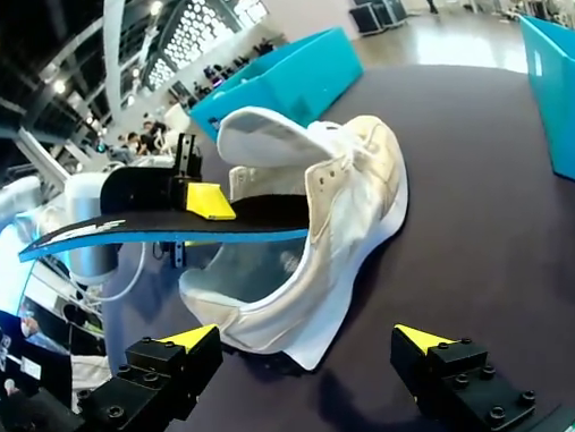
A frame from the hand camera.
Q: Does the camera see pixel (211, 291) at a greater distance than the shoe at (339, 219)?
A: nope
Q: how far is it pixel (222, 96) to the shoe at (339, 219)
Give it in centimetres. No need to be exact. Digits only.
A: 42
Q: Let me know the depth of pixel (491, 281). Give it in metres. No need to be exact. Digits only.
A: 0.13
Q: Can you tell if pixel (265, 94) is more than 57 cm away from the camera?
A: nope
